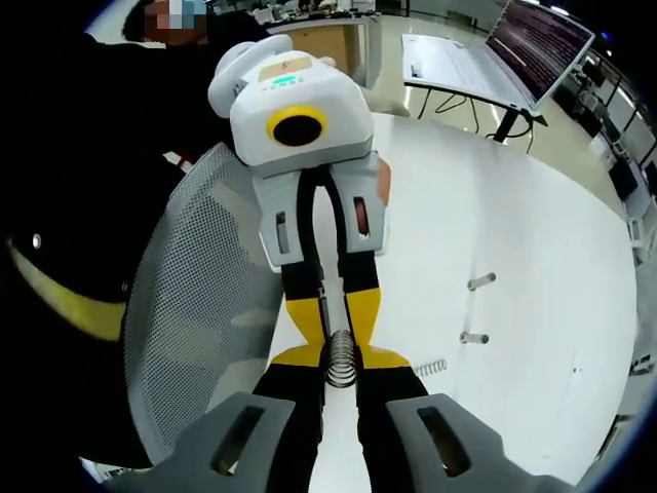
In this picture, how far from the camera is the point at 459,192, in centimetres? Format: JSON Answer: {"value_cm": 32}
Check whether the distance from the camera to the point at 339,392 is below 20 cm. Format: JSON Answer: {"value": false}
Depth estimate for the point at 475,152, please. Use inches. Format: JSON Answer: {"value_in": 14}
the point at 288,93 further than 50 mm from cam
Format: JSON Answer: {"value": true}
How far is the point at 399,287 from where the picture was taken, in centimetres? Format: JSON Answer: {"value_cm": 28}
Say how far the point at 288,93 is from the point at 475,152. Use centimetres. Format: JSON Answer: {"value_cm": 44}
